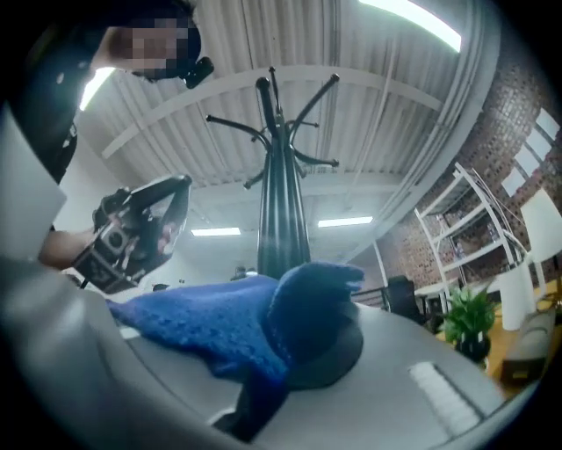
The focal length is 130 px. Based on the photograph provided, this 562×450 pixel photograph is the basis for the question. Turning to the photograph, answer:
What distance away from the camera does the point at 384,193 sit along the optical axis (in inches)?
103.33

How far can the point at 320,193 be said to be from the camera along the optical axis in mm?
2260

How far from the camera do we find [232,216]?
3329 millimetres

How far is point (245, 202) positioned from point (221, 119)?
2692 mm

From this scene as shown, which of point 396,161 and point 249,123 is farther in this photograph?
point 396,161

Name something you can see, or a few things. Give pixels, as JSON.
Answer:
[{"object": "pole", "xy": [278, 219]}, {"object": "cloth", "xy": [228, 321]}]

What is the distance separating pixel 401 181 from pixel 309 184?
178.1cm

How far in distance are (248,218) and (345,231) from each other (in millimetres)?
2992

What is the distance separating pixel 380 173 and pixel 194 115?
3.28 m

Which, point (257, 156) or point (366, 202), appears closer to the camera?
point (257, 156)

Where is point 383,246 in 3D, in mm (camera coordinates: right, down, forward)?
(2871, 731, 3272)

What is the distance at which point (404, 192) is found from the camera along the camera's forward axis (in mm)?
2121

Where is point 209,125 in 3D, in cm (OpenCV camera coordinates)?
(-101.7, -130.9, 142.3)

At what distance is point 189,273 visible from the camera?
10.662ft

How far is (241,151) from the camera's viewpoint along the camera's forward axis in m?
1.85

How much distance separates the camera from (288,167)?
198 mm

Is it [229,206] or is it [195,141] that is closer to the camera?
[195,141]

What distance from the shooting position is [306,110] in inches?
9.69
